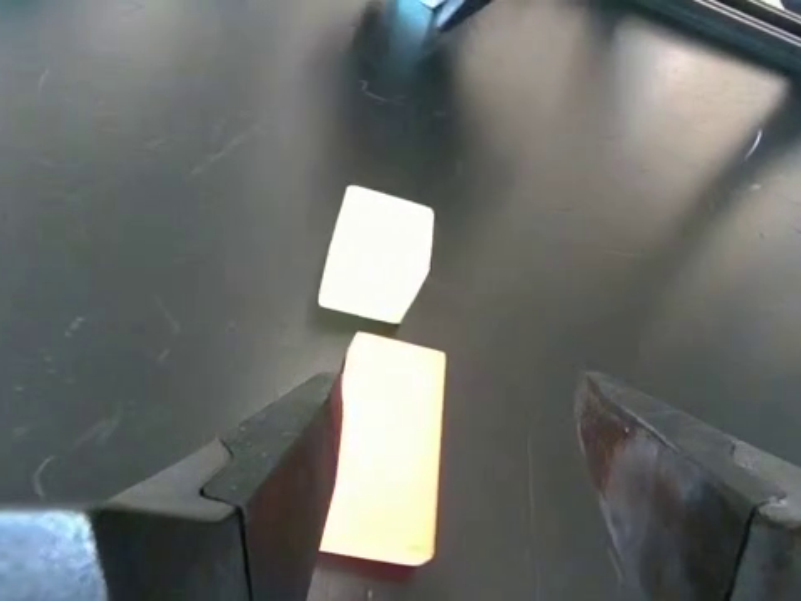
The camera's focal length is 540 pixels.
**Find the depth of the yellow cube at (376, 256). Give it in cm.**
Somewhere near 16.3 cm.

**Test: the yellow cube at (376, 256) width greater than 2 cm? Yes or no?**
yes

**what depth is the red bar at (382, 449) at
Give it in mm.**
I'd say 142 mm.

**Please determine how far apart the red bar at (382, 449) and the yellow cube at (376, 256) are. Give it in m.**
My estimate is 0.057 m.

